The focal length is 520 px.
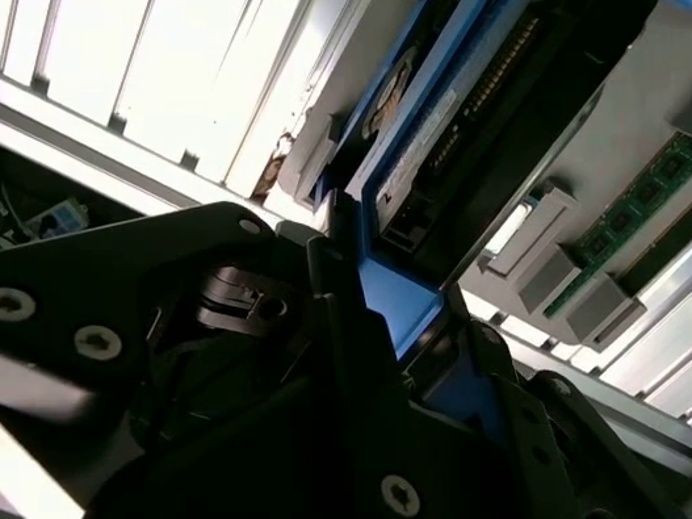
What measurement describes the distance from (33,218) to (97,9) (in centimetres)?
112.6

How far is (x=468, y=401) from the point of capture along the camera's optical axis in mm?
106

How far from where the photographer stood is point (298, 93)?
0.26 meters

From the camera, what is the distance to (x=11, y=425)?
62mm

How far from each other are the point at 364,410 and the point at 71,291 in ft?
0.15

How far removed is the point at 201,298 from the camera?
103 millimetres

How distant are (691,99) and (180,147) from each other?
0.25m

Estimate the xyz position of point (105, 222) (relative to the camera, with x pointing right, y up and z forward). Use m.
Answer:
(-0.559, 0.086, 1.193)

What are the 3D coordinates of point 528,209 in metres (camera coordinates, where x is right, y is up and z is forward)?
(0.091, 0.025, 0.261)

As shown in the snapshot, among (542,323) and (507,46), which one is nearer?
(507,46)

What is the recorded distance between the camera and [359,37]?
237mm

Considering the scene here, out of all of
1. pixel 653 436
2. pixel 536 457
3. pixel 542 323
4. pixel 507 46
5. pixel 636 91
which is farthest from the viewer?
pixel 653 436

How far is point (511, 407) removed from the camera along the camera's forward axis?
0.10 m

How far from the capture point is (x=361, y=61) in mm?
241

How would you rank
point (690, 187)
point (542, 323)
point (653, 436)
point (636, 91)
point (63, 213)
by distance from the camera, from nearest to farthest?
1. point (636, 91)
2. point (690, 187)
3. point (542, 323)
4. point (653, 436)
5. point (63, 213)

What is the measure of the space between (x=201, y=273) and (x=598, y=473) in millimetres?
88

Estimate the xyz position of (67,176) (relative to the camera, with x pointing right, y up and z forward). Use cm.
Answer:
(-14.9, 4.4, 27.3)

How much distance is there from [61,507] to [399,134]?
0.403 feet

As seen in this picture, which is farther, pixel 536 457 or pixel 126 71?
pixel 126 71

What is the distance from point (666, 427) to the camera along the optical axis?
0.36 m

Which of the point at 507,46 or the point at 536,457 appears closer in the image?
the point at 536,457

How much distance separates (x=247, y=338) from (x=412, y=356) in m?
0.05

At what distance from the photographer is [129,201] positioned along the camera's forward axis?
0.28 meters
